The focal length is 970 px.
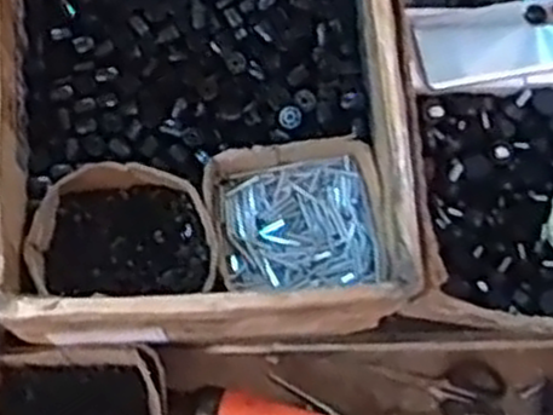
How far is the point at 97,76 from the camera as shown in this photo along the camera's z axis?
0.93 m

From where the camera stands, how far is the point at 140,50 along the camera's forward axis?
93.8 centimetres

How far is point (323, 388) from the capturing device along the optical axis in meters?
0.96

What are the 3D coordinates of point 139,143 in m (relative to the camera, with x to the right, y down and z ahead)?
(-0.130, -0.061, 0.913)

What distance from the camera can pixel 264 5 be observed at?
95.5cm

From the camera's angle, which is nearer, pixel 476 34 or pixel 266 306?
pixel 266 306

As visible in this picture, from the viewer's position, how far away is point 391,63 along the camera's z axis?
2.712ft

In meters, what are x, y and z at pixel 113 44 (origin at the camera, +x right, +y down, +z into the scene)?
(-0.160, -0.160, 0.933)

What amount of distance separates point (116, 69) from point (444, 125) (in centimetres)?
32.0

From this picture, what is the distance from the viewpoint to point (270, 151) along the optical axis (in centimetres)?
88.4

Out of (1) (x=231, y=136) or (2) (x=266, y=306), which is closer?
(2) (x=266, y=306)

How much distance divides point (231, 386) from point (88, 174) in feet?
0.80

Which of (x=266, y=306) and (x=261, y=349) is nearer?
(x=266, y=306)

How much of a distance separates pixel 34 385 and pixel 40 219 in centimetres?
17.2

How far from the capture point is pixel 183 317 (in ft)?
2.51

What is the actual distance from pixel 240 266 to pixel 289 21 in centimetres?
24.6

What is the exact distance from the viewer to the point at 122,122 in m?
0.92

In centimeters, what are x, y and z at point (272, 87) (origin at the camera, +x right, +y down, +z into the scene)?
(-0.3, -11.5, 92.6)

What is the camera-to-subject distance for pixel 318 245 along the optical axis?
896 millimetres

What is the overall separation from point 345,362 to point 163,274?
21.3cm

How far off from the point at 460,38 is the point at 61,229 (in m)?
0.42
